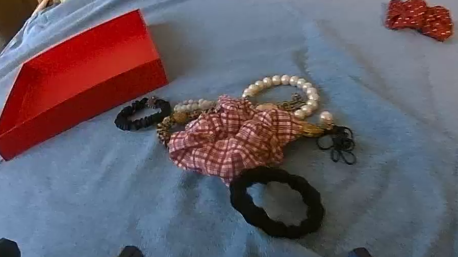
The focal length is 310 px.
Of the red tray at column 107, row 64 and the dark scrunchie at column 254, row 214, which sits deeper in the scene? the red tray
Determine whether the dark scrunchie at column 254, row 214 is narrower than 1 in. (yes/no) no
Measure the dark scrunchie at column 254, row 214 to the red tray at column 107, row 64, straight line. about 14.3 in
